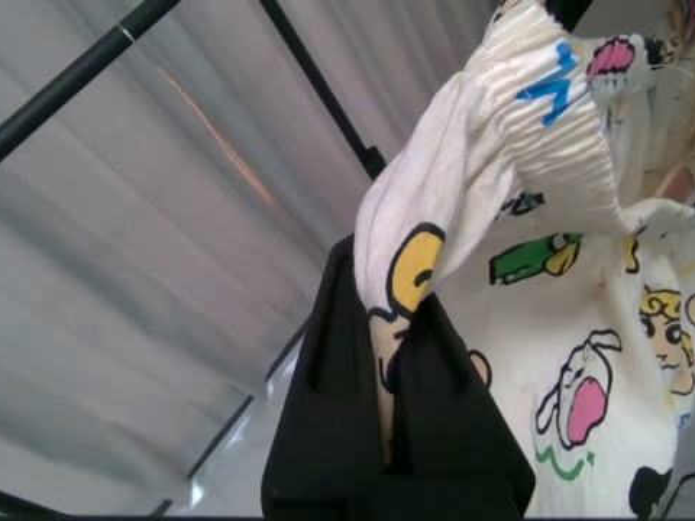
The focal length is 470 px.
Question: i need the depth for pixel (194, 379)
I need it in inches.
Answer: About 58.4 in from the camera.

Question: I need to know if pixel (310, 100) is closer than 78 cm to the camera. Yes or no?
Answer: No.

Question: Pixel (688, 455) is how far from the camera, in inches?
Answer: Somewhere near 36.8 in.

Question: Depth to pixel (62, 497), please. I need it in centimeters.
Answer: It's roughly 126.0 cm from the lens.

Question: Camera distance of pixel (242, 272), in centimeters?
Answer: It's 153.8 cm away.

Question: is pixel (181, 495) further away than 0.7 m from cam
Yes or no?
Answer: Yes.

